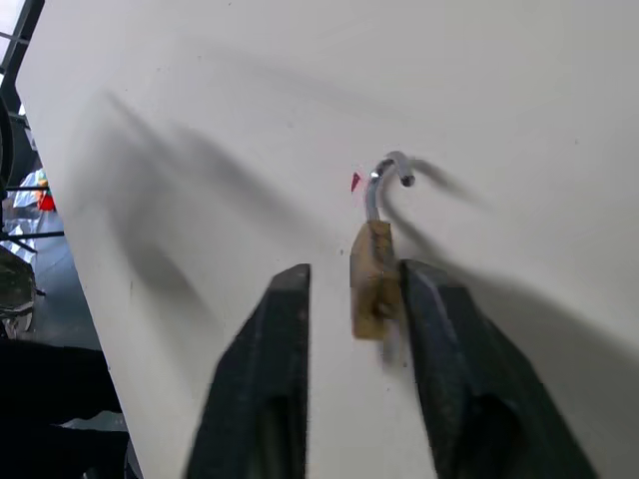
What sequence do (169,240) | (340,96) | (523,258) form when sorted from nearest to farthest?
(523,258) → (340,96) → (169,240)

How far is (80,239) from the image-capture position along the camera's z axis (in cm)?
27.4

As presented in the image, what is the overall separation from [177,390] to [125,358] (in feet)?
0.16

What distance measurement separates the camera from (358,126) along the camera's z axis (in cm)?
14.0

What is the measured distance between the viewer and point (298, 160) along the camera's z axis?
0.518 ft

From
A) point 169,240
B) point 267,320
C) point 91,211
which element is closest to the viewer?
point 267,320

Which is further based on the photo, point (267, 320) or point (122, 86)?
point (122, 86)

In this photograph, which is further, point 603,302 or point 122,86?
point 122,86

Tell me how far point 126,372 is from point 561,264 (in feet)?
0.66

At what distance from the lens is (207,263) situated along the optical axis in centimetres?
18.1

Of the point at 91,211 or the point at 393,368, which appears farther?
the point at 91,211

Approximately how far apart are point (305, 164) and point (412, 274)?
81 millimetres

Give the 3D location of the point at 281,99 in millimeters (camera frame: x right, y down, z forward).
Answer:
(-15, -62, 174)

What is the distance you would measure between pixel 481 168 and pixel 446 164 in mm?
10

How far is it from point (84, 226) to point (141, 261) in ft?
0.29

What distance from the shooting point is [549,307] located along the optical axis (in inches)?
3.64

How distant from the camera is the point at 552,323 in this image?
0.09m

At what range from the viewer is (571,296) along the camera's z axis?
91mm

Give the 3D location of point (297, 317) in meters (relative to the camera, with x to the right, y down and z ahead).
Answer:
(-0.003, 0.015, 0.075)

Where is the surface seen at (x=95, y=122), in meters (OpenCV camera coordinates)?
(-0.174, -0.093, 0.309)

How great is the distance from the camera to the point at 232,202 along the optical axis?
7.04 inches

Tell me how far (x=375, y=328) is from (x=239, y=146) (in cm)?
12.2

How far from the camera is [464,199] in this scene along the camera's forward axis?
4.39 inches
